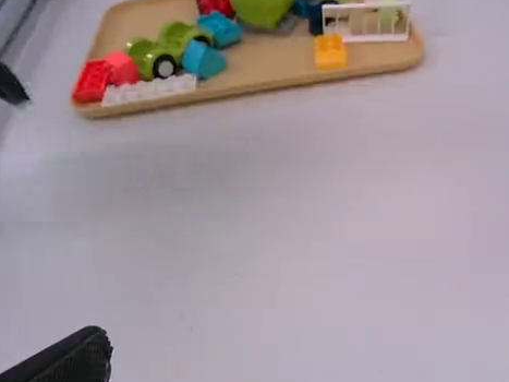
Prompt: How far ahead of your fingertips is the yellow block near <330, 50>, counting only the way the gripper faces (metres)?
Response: 0.397 metres

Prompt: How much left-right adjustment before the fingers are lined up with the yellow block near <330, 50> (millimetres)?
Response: Right 15 millimetres

